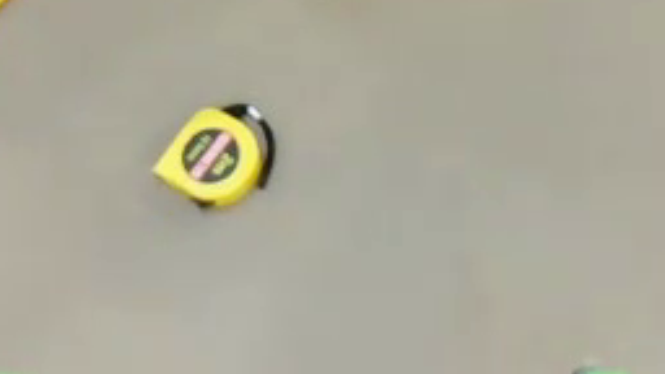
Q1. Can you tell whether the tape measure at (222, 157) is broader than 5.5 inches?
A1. No

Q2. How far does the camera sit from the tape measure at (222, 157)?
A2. Approx. 24.1 inches

